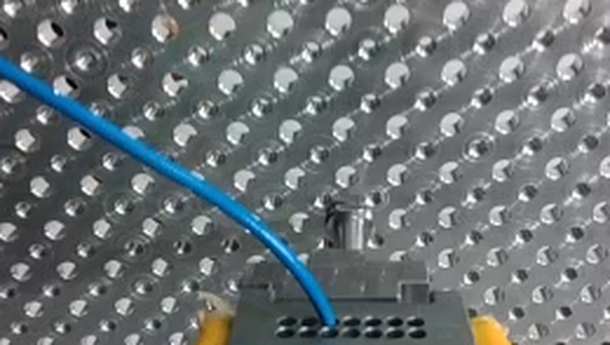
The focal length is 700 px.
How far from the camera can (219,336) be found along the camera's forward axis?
12.8 cm

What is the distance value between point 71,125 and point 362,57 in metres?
0.111

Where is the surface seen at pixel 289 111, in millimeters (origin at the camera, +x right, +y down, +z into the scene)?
(-6, -22, 263)

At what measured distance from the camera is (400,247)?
0.286 meters

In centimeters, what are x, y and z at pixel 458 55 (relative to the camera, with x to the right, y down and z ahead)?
(5.4, -4.1, 24.9)

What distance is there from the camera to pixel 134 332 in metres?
0.316

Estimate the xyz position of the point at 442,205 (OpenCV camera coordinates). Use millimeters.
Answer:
(54, 13, 276)

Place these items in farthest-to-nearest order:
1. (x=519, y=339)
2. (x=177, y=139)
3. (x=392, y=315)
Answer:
1. (x=519, y=339)
2. (x=177, y=139)
3. (x=392, y=315)

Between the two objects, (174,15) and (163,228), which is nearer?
(174,15)

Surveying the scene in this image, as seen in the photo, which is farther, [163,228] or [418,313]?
[163,228]

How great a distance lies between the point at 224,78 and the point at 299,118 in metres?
0.030

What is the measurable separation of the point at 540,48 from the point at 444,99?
3.7 centimetres

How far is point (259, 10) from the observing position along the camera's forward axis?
0.247 m

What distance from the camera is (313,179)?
275 mm

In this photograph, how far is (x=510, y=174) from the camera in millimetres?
268

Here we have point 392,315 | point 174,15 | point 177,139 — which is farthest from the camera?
point 177,139

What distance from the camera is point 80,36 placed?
256 millimetres

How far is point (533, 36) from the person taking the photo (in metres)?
0.243

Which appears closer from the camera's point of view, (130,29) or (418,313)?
(418,313)

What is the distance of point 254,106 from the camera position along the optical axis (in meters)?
0.265

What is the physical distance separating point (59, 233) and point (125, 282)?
0.033 metres

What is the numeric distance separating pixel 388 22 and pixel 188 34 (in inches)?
2.72

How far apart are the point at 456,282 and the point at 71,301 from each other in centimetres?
16.7
